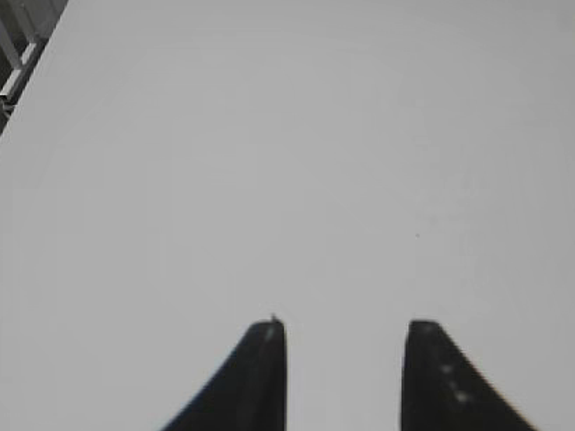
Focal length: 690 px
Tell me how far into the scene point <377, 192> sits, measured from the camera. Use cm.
44.8 cm.

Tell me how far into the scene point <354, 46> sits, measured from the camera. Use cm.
56.0 cm.

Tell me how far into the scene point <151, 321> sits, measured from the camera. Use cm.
40.7 cm.

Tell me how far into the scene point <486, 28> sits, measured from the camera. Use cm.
55.6 cm.

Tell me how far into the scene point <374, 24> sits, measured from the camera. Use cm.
58.0 cm.

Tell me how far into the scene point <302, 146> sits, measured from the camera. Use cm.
48.7 cm.

